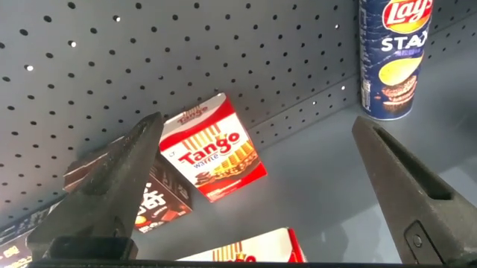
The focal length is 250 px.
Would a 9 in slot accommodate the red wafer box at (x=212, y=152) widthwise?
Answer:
yes
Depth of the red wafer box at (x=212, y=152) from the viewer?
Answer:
Its depth is about 31 cm.
